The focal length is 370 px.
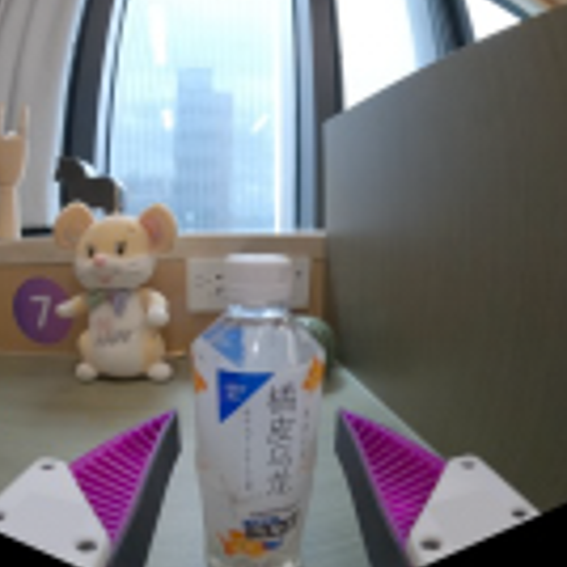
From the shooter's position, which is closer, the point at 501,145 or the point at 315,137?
the point at 501,145

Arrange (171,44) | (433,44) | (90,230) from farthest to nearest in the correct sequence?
1. (433,44)
2. (171,44)
3. (90,230)

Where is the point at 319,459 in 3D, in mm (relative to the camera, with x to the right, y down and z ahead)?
(39, 177, 344)

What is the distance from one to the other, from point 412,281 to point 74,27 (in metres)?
1.107

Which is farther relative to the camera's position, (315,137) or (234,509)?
(315,137)

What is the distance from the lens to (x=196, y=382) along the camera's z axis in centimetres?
16.2

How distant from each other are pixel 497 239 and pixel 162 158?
3.587 ft

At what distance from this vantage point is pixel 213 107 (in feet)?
3.761

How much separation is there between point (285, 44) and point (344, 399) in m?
1.279

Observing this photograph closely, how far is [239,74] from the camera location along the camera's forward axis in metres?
1.153

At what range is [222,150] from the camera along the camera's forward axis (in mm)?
1188

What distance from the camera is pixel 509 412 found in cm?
24.6

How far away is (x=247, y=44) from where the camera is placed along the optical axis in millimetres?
1141

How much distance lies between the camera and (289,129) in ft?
4.107

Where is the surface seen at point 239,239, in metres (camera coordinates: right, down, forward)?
(-0.071, -0.072, 0.596)

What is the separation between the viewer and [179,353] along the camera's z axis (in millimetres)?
599

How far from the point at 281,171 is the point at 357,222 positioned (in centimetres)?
82.6

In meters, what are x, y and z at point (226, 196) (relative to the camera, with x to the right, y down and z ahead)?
(-0.192, -0.295, 1.226)

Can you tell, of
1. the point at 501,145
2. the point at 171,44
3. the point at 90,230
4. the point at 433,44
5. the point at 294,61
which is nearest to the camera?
the point at 501,145

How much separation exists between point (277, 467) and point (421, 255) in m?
0.284

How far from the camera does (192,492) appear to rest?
279 mm

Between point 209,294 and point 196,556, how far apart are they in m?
0.434

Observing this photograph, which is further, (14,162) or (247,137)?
(247,137)
